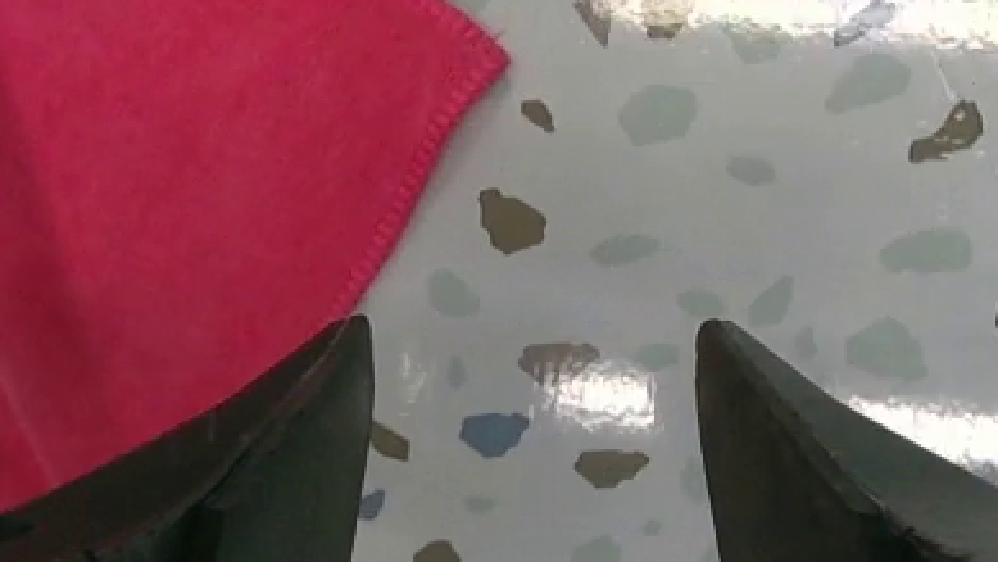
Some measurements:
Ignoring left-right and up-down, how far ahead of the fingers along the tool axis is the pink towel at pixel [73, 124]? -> ~11.8 cm.
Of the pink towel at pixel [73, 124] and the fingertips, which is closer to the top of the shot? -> The pink towel at pixel [73, 124].
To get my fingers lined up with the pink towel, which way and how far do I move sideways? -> Left: 12.9 cm.
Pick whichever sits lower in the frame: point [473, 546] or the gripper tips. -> Point [473, 546].
